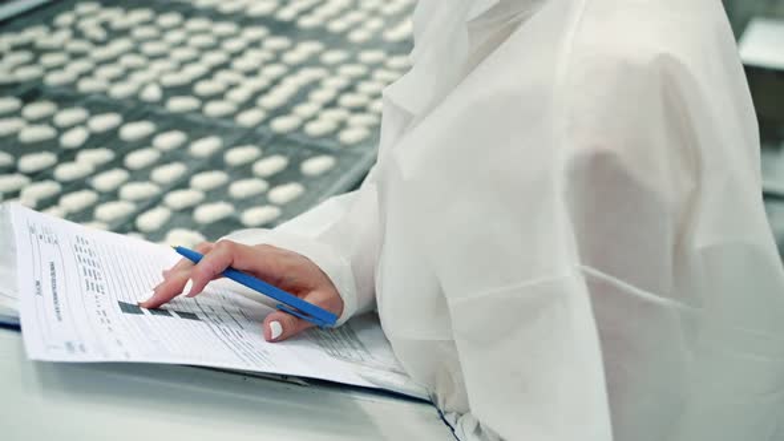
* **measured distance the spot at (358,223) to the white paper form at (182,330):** 236 mm
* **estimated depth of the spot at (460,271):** 839 mm
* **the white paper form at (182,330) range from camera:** 881 mm
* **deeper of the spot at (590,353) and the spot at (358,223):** the spot at (358,223)
